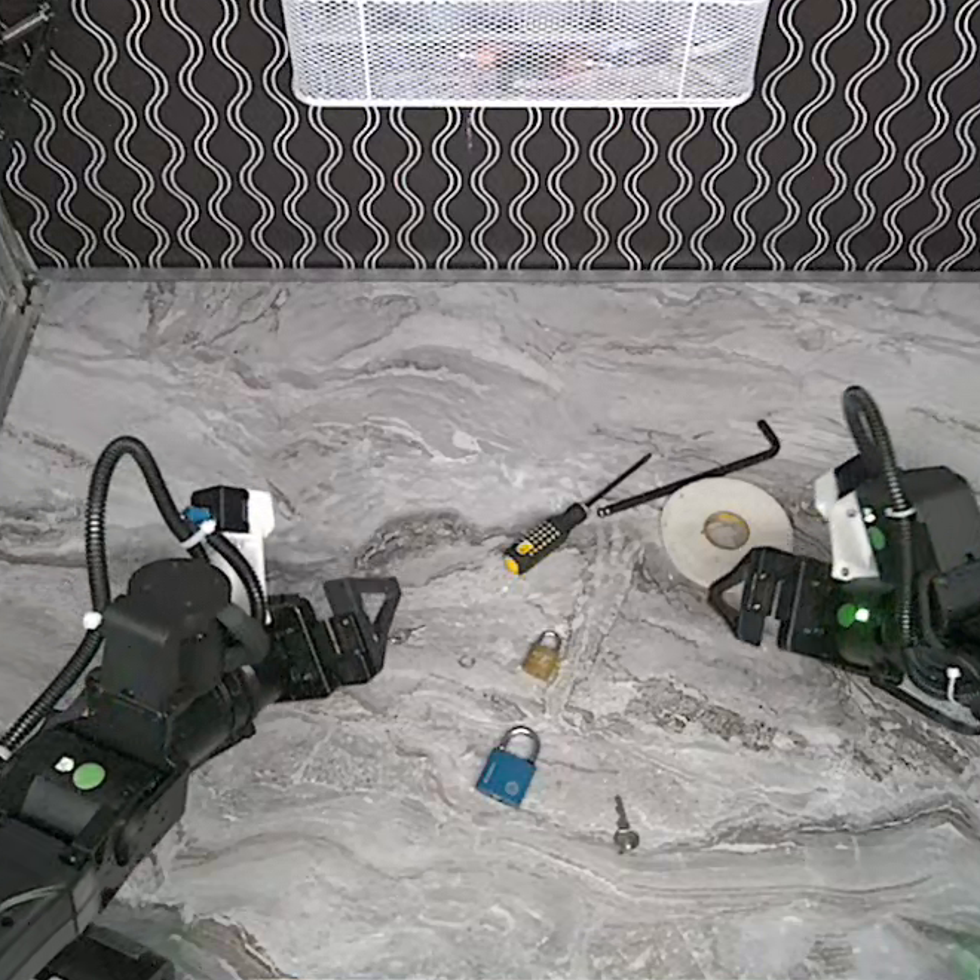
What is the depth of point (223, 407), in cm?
111.6
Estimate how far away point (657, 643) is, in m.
0.952
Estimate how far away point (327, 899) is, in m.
0.826
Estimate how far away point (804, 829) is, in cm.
85.5
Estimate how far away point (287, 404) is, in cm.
111.6
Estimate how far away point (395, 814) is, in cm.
86.2
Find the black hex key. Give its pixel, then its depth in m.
(763, 428), 1.097 m
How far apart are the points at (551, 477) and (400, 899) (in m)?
0.399
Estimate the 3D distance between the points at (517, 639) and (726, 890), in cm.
25.5
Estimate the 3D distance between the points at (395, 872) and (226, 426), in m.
0.461
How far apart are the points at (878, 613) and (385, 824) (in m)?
0.412
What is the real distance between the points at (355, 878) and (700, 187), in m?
0.750
